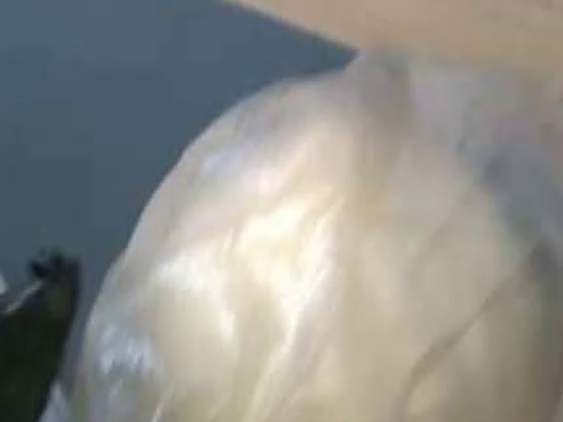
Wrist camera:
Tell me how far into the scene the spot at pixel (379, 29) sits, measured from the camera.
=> 0.201 m
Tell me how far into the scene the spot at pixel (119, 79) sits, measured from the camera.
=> 0.192 m
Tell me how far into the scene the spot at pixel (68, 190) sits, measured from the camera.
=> 0.168 m
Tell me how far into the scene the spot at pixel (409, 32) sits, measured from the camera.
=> 0.199 m
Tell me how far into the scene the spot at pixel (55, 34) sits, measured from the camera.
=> 0.207 m
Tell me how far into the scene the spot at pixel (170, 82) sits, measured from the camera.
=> 0.190 m
